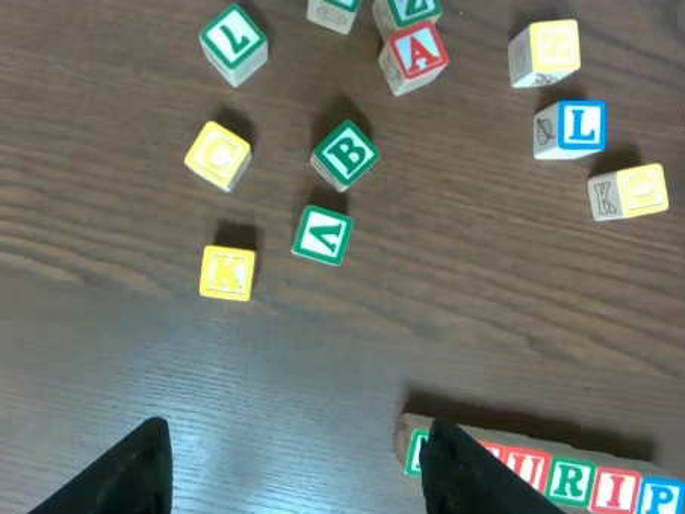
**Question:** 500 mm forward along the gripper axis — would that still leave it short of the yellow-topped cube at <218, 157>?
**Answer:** no

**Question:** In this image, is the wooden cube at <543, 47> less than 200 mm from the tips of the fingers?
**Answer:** no

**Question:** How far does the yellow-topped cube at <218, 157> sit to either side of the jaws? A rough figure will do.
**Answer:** left by 44 mm

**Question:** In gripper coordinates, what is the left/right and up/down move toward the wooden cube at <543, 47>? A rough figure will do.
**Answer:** right by 152 mm / up by 65 mm

